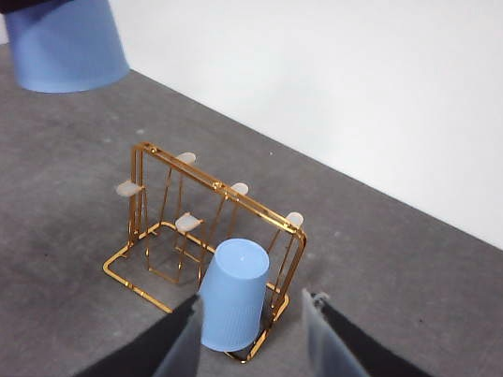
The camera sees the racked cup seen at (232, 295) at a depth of 41.0 cm.
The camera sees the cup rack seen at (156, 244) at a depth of 59.9 cm.
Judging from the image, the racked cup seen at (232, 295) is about 12.8 cm long.
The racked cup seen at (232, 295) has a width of 6.8 cm.
